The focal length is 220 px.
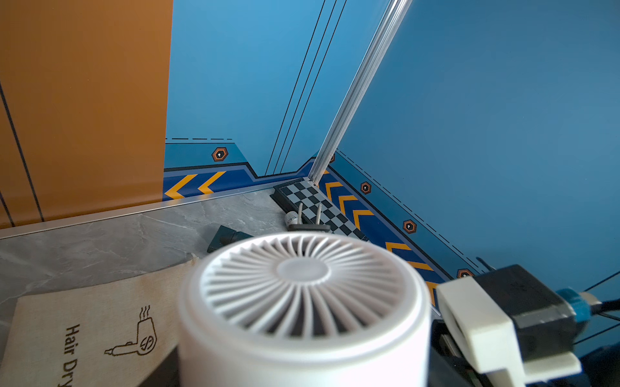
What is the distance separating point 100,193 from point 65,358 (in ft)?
0.944

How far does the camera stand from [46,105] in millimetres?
330

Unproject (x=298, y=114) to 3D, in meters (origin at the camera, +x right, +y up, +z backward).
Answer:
(-0.016, 0.228, -0.699)

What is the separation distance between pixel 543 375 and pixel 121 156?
60.7 cm

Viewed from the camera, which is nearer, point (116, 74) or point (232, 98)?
point (116, 74)

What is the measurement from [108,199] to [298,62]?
0.545 m

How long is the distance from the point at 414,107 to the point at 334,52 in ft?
0.962

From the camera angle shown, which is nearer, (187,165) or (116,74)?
(116,74)

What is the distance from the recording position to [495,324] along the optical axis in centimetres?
10.1

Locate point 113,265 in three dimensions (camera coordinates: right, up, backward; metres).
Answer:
(-0.346, -0.128, -0.395)

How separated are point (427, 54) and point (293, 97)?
0.411 m

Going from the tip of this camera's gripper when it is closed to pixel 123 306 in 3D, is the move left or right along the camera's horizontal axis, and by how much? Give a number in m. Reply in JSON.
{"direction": "left", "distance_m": 0.292}

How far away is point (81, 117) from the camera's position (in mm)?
366

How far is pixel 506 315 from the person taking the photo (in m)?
0.102

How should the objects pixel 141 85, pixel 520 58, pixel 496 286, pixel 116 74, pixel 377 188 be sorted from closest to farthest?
1. pixel 496 286
2. pixel 116 74
3. pixel 141 85
4. pixel 520 58
5. pixel 377 188

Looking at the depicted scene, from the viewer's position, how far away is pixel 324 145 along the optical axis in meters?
0.897

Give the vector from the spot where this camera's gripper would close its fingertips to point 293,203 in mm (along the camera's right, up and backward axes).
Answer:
(-32, 10, -592)

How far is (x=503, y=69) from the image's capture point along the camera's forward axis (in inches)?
21.02

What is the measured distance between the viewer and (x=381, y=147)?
76.9cm

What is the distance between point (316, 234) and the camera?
0.095 meters

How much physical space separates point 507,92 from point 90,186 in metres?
0.965

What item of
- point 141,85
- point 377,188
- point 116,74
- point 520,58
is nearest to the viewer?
point 116,74

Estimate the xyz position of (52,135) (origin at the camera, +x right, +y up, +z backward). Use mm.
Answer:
(-412, 84, -355)

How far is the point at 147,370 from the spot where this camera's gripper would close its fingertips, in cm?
36.6

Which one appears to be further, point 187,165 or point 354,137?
point 354,137

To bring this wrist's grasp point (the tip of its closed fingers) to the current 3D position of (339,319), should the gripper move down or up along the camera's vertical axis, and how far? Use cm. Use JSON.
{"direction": "up", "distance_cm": 1.6}

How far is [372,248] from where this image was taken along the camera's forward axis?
3.38 inches
